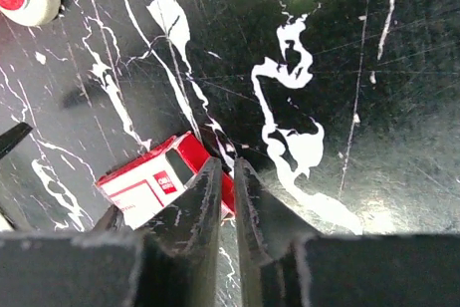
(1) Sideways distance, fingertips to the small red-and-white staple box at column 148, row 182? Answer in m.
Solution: 0.03 m to the left.
